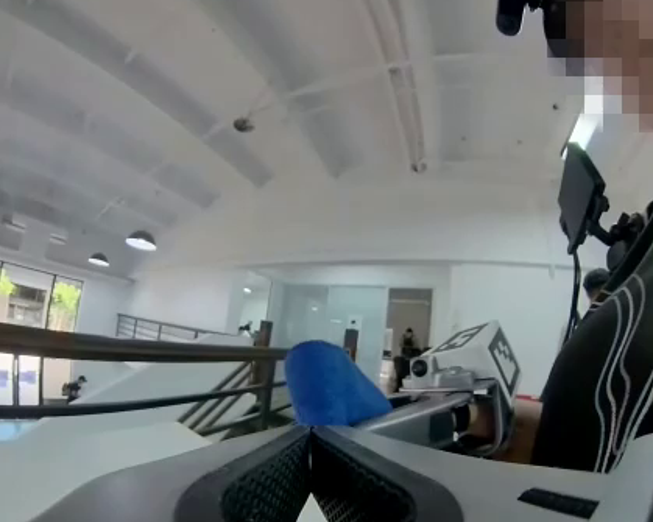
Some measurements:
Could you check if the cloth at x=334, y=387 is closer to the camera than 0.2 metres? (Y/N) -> Y
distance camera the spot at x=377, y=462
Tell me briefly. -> Maybe 0.06 metres.
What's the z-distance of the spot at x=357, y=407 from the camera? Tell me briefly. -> Maybe 0.13 metres.
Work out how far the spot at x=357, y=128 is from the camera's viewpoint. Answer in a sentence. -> It's about 3.08 metres away.
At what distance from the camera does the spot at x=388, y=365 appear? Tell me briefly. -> Maybe 4.44 metres.
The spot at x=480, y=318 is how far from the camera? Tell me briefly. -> 2.43 metres or so.
